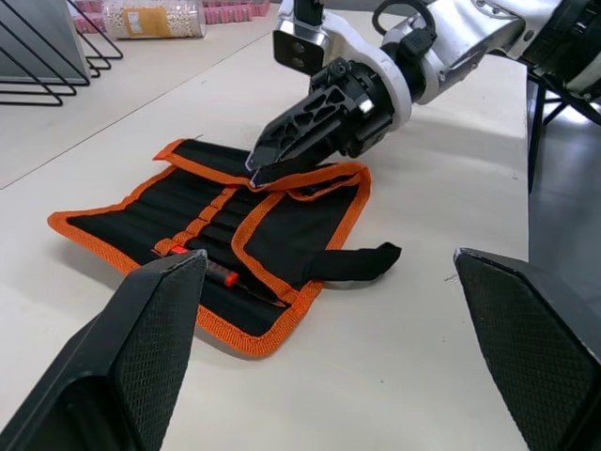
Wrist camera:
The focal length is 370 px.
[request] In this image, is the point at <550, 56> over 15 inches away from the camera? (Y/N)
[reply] N
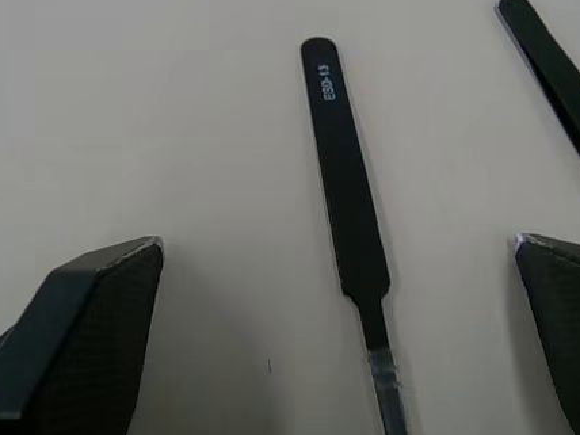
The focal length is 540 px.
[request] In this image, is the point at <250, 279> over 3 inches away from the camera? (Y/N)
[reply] Y
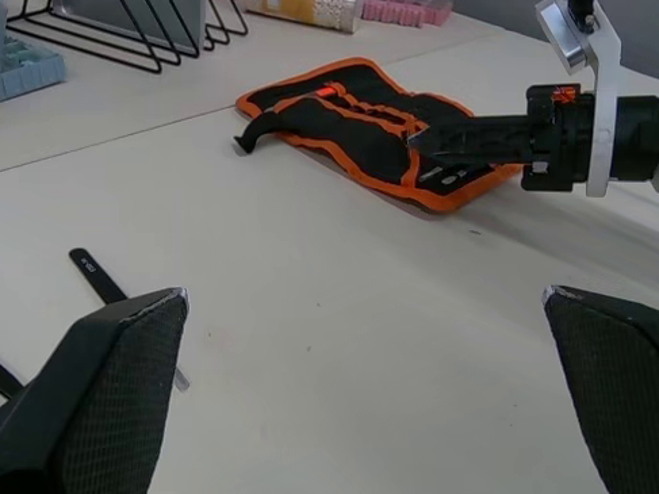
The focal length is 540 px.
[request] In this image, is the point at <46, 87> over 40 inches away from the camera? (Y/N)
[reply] N
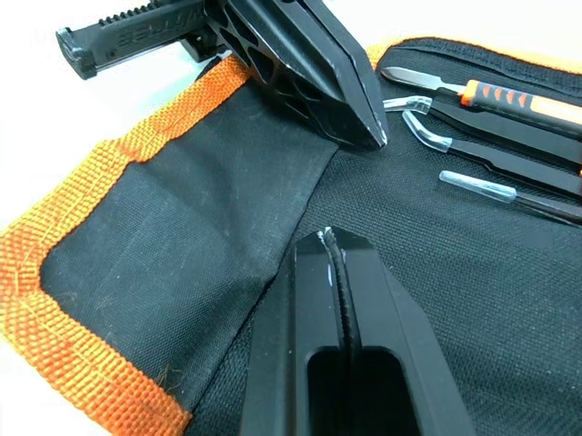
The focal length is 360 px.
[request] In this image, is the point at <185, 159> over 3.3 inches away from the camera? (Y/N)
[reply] Y
